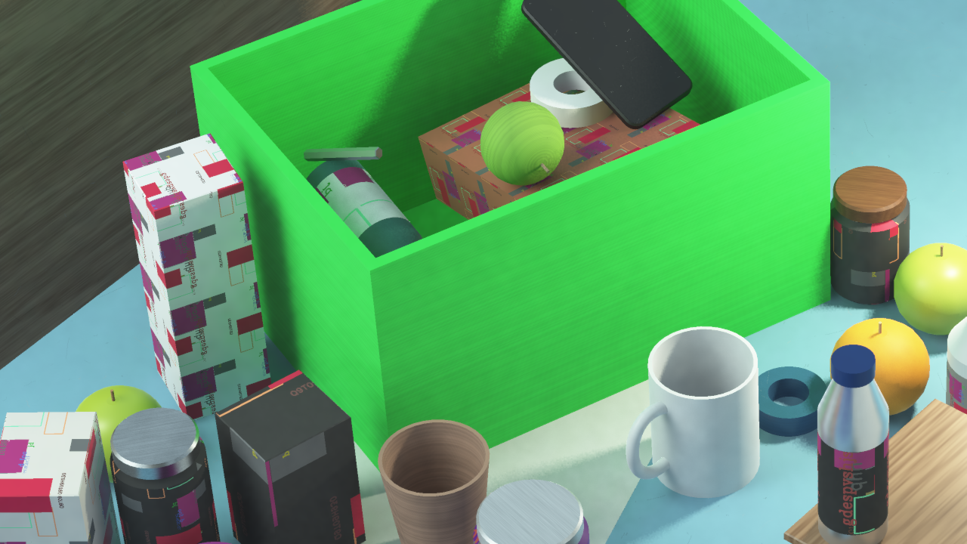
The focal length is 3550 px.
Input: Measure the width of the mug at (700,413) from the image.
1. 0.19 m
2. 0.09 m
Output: 2. 0.09 m
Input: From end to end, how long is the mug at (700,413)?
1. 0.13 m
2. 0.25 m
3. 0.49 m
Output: 1. 0.13 m
